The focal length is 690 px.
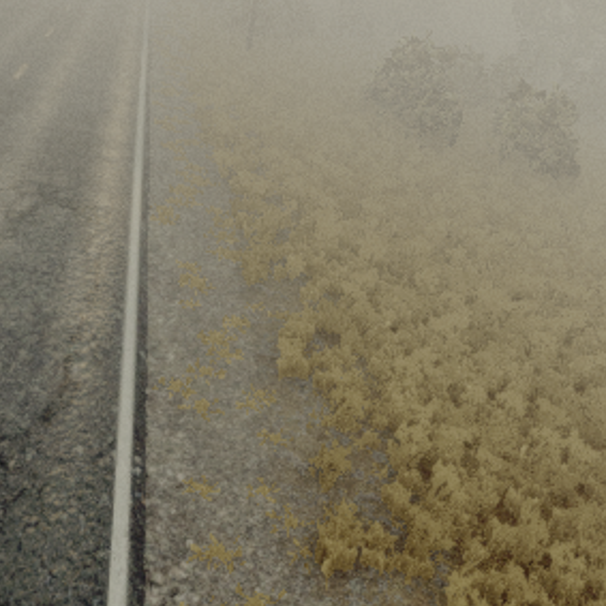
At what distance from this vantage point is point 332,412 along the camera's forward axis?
33.9 feet

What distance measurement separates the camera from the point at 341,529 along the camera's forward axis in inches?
308

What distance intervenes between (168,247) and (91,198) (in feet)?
7.72

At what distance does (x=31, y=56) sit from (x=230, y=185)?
11.7 metres

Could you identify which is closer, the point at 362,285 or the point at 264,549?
the point at 264,549

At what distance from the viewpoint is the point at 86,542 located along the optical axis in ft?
24.1

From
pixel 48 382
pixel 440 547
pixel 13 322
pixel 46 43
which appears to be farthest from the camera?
pixel 46 43

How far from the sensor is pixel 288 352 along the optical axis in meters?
11.0

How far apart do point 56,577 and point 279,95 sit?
2335 cm

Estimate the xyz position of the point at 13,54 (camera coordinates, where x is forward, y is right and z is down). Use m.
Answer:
(25.52, -9.62, -8.35)

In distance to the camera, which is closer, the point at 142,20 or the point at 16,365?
the point at 16,365

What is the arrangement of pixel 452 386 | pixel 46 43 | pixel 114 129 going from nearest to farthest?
pixel 452 386, pixel 114 129, pixel 46 43

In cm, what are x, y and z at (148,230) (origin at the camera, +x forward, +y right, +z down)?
(1504, -312, -146)

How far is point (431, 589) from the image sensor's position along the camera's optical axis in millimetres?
7567

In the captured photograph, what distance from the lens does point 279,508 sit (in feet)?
27.5

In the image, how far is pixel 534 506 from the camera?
8951mm

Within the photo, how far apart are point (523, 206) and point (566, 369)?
1068 cm

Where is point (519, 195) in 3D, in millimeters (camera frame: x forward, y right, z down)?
(21735, 7080, -3419)

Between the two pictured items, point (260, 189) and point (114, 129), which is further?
point (114, 129)

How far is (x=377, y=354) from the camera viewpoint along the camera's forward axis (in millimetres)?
11941
